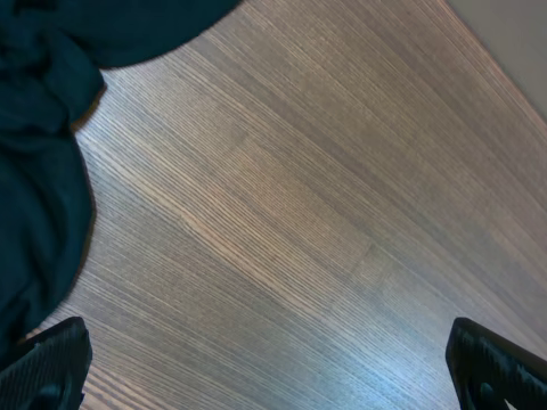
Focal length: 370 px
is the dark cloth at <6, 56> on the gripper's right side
no
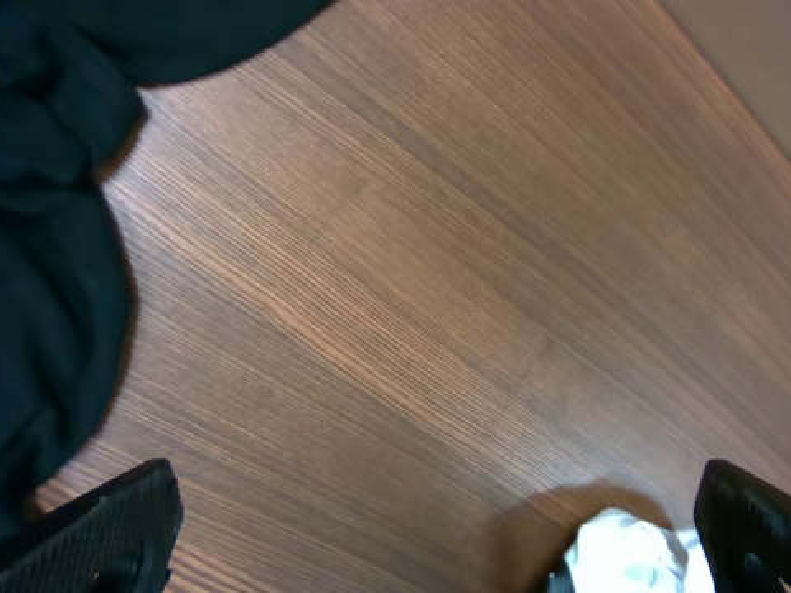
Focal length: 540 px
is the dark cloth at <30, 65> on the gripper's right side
no
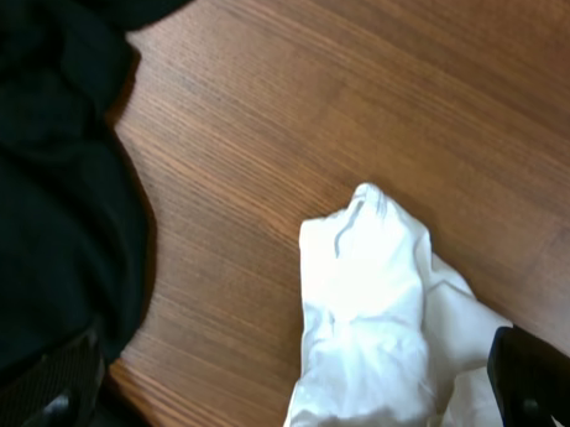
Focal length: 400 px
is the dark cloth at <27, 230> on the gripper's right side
no
